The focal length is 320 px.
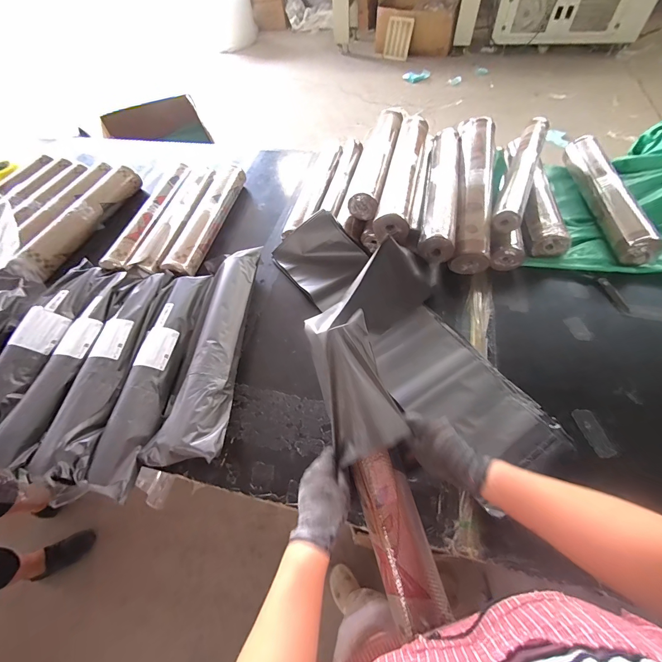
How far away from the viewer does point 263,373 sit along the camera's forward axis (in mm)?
746

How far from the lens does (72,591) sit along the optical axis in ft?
4.158

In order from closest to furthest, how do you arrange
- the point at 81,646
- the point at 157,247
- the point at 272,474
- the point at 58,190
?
the point at 272,474
the point at 157,247
the point at 58,190
the point at 81,646

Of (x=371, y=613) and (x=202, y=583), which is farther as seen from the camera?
(x=202, y=583)

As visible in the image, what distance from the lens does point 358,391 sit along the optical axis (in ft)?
1.548

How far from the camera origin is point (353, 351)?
0.496 m

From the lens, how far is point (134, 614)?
1321 millimetres

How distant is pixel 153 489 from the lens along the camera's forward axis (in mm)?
1094

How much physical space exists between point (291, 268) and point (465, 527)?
2.380ft

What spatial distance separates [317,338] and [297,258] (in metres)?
0.479

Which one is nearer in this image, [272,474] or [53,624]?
[272,474]

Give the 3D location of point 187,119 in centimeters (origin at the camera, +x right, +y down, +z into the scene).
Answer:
(-98.6, -144.7, 219.9)

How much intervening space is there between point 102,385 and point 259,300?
400 mm

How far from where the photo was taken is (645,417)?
2.130 ft

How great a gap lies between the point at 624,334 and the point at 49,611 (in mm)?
2118

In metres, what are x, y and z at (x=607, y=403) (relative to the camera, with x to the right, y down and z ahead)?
(0.587, 0.155, 0.676)

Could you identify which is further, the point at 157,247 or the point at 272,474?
the point at 157,247

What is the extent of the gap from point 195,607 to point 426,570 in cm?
120.8

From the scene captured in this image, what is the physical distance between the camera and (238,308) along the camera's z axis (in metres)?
0.778

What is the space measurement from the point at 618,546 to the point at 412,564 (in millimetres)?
250

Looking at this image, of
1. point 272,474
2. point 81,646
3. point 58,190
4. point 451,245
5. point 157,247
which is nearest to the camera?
point 272,474

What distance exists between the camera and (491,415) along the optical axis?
0.659m

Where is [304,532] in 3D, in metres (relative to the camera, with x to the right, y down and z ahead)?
(-0.035, 0.268, 0.422)
